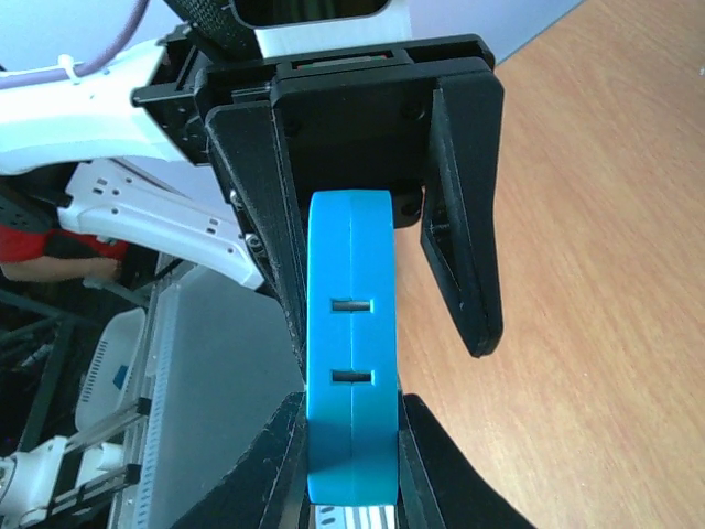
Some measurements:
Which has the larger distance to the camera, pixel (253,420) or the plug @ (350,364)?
pixel (253,420)
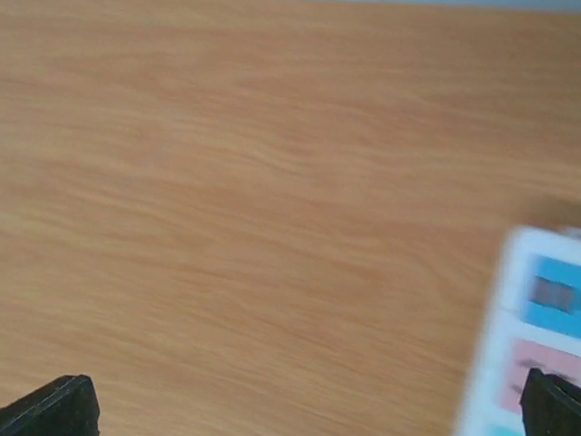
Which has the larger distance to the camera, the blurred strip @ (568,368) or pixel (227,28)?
pixel (227,28)
